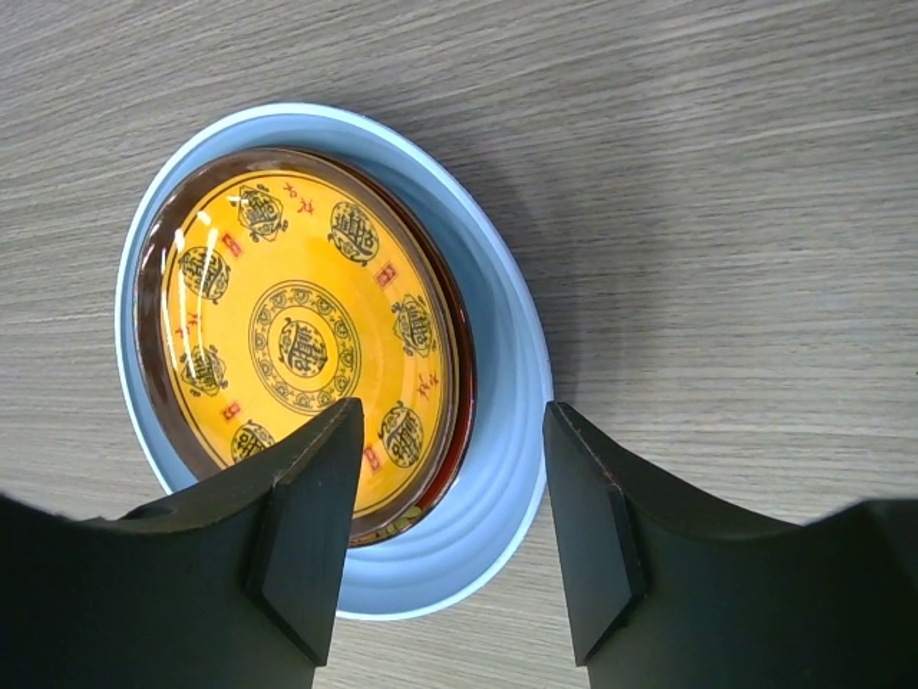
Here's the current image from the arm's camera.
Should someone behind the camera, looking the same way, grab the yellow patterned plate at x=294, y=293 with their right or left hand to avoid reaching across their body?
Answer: left
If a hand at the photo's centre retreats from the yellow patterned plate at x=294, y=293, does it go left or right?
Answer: right
